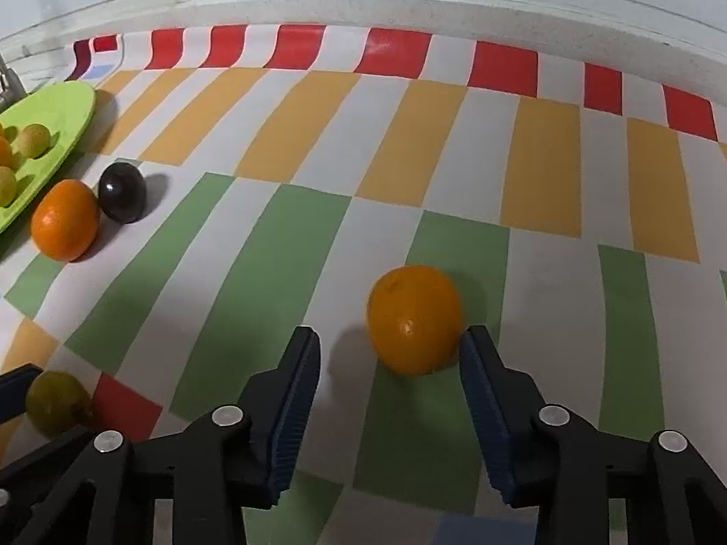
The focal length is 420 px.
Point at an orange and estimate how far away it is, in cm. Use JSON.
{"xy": [415, 308], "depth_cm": 12.1}
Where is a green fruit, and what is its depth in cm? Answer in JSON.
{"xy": [55, 402], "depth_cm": 10.0}
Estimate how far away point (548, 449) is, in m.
0.069
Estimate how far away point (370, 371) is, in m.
0.135
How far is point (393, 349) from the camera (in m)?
0.123
